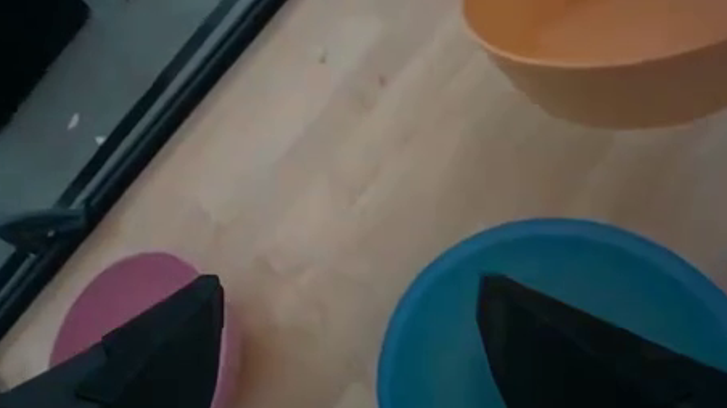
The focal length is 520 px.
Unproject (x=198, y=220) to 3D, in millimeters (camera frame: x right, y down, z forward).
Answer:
(-149, 15, 458)

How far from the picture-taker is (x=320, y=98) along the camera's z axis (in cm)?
47.4

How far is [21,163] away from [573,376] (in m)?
2.071

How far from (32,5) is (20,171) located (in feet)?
1.977

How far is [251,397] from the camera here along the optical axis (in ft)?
1.244

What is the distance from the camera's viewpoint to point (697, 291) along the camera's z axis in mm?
251

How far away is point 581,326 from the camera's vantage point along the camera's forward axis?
84 millimetres

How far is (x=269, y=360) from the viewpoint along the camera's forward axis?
1.272 feet

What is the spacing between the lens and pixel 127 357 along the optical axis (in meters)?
0.066

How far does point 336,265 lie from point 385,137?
0.116 meters

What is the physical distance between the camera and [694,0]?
0.969ft

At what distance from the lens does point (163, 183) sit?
1.598 feet

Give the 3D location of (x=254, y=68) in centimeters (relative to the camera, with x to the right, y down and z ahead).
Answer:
(-10.9, -13.6, 51.3)

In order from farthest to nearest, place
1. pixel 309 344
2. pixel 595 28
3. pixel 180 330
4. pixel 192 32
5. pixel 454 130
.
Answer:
1. pixel 192 32
2. pixel 454 130
3. pixel 309 344
4. pixel 595 28
5. pixel 180 330

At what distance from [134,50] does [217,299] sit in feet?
6.430

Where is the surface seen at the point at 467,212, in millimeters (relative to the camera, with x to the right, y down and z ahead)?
(75, 7, 393)

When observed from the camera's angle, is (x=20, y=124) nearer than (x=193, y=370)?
No

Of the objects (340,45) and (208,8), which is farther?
(208,8)

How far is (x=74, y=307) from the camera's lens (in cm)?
37.5

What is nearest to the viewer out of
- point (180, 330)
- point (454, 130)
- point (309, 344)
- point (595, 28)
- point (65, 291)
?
point (180, 330)

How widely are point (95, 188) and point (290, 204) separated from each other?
20.7 centimetres

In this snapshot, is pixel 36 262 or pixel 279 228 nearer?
pixel 279 228
